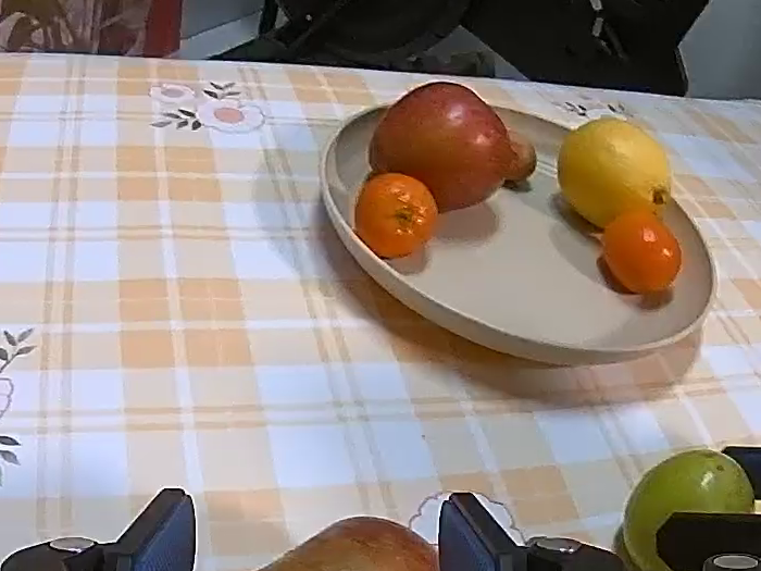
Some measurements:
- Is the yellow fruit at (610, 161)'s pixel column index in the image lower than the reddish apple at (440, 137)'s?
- no
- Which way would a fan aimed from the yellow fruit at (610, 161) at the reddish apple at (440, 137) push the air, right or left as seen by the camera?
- left
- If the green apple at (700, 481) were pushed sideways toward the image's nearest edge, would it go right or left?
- right
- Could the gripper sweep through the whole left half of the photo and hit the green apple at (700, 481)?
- no
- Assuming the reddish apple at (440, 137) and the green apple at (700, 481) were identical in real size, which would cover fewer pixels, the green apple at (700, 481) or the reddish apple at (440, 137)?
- the reddish apple
